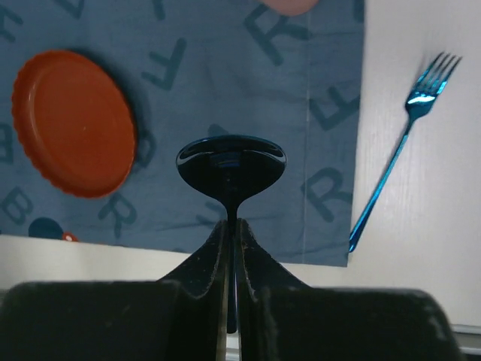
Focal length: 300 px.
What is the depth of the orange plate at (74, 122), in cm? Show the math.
Actual span ≈ 17.3 cm
Opposite edges: (30, 59), (117, 186)
Span in pixels = sqrt((117 - 30)^2 + (186 - 59)^2) = 154 px
Distance from the camera = focal length * actual span / span in pixels = 300 * 17.3 / 154 = 33.7 cm
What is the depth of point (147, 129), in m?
0.347
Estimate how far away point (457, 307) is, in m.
0.327
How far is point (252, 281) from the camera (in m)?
0.074
